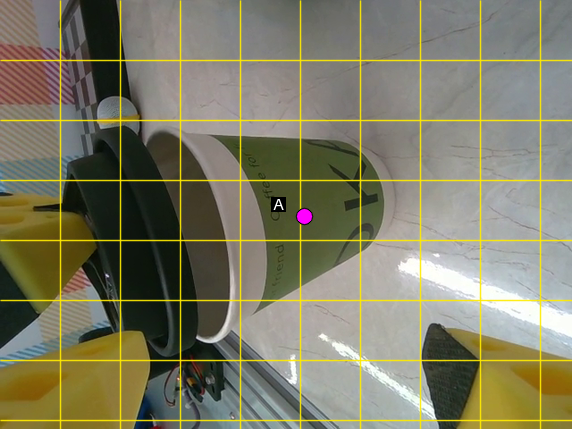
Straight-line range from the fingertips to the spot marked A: 0.053 metres.
